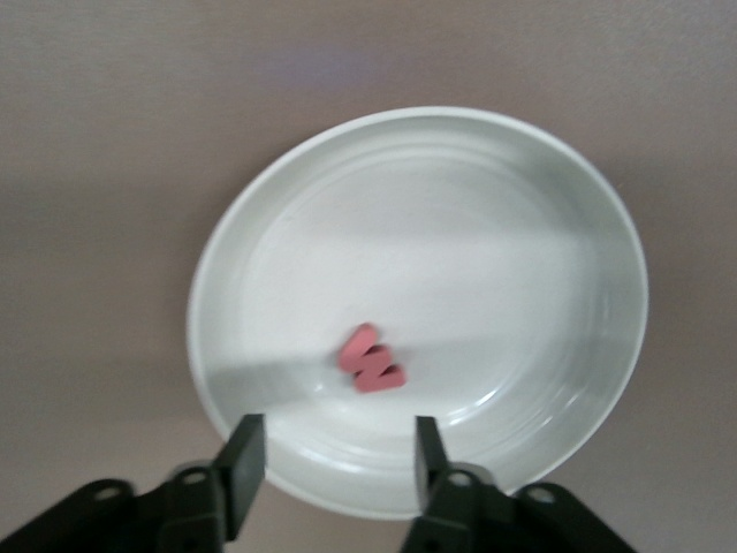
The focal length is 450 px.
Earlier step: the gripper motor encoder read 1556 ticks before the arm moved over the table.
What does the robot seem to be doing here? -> Picking up or placing a small pink piece
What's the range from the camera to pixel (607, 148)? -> 0.195 meters.
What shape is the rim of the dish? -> Round
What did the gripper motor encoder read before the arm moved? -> The gripper motor encoder read 1556 ticks.
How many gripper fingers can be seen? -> Two
